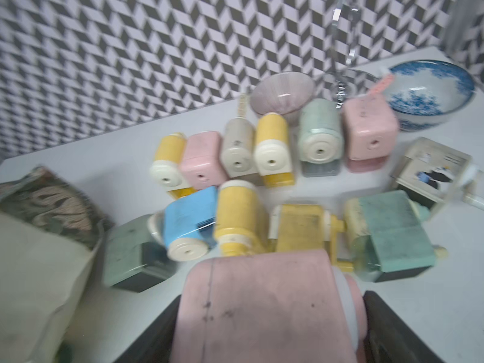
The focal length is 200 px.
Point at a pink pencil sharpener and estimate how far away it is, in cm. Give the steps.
Pixel: (201, 169)
Endpoints: (179, 164), (218, 157)
Size in pixels = √((218 - 179)² + (164 - 157)²) = 40 px
True size ≈ 5.5 cm
Distance from the camera = focal length · true size / size in pixels = 200 · 5.5 / 40 = 27.5 cm
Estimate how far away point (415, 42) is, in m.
0.45
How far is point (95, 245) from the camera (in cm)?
27.7
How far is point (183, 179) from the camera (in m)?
0.30
